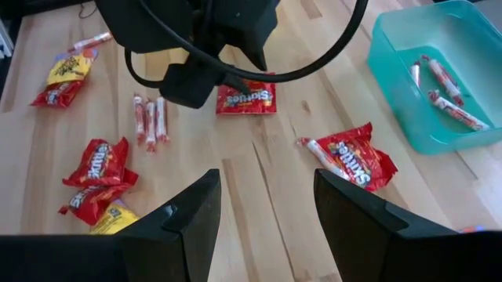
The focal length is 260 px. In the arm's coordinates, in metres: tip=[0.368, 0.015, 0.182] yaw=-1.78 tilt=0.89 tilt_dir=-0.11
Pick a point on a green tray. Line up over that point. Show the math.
Green tray: at (408, 93)
Spot straight below the gripper: (282, 245)
Gap right in the picture ~ 0.154 m
Gap up in the picture ~ 0.152 m
Picture right, in the arm's axes = (cos(yaw), sin(yaw)) = (cos(-1.78), sin(-1.78)) = (-0.208, -0.978)
Picture up, in the arm's axes = (-sin(yaw), cos(yaw)) = (0.978, -0.208)
Move = gap right * picture right + gap up * picture up = 0.154 * (-0.208, -0.978) + 0.152 * (0.978, -0.208) = (0.117, -0.182) m
Target = tip + move = (0.368, 0.015) + (0.117, -0.182) = (0.485, -0.167) m
Length of the move = sqrt(0.117**2 + (-0.182)**2) = 0.216 m
Lined up before moving (within 0.02 m)? 0.216 >= 0.02, so no
